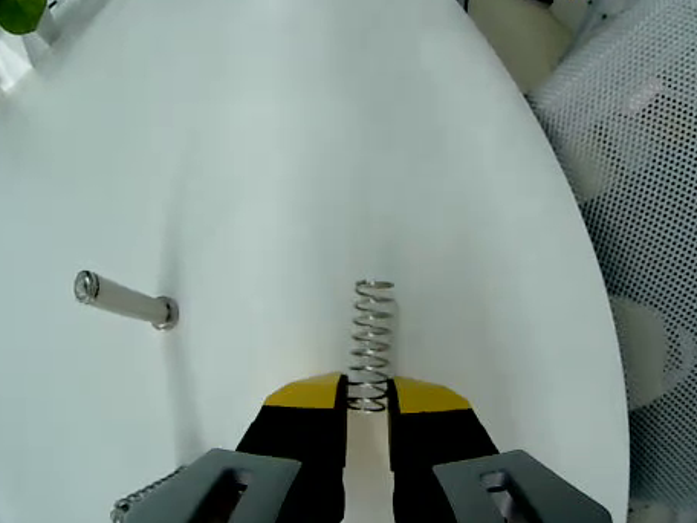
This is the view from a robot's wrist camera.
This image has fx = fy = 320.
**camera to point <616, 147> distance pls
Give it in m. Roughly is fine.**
0.14 meters

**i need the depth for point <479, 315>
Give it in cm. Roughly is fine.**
14 centimeters

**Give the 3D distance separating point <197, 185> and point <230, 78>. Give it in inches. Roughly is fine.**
3 inches

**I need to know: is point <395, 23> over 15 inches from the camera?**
No

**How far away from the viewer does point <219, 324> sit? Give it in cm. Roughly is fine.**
14 centimeters

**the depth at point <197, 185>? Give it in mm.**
156 millimeters

